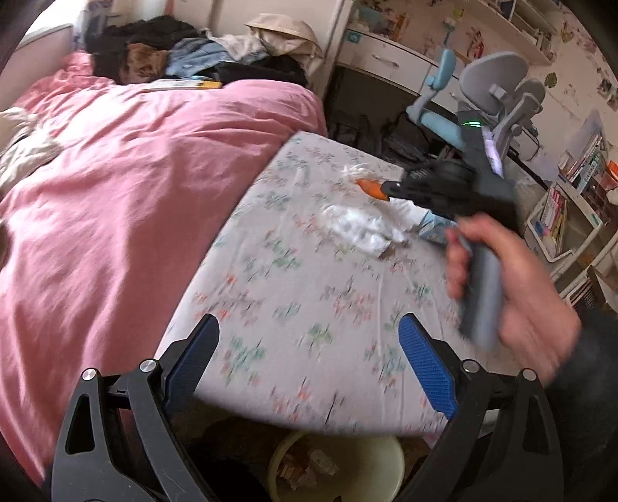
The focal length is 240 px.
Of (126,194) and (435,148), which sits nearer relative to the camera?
(126,194)

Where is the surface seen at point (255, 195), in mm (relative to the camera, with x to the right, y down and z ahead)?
(-65, -69, 287)

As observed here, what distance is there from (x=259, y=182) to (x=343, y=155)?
8.08 inches

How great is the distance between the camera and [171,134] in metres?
0.286

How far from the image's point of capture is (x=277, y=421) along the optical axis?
0.145m

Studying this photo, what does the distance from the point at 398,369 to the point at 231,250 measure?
7.65 inches

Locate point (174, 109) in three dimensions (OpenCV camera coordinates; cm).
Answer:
(-24.3, -25.9, 32.6)

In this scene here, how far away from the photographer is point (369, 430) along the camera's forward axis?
0.486 ft

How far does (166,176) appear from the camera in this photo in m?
0.214

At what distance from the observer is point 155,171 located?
20.9 cm

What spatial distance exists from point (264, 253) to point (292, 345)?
3.76 inches

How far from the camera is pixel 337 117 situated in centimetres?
136.0

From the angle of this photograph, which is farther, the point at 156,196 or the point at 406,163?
the point at 406,163

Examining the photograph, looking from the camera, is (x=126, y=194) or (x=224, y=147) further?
(x=224, y=147)

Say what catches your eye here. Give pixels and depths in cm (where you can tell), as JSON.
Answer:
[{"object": "pale yellow bin", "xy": [379, 463]}, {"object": "floral bedsheet", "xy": [301, 309], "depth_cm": 20.6}, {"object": "smooth pink duvet", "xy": [116, 201], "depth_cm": 18.0}, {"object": "grey-and-blue desk chair", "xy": [494, 104]}]

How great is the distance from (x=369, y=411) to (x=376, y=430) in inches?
0.81

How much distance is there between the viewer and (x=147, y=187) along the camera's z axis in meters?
0.197

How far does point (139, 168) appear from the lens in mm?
202
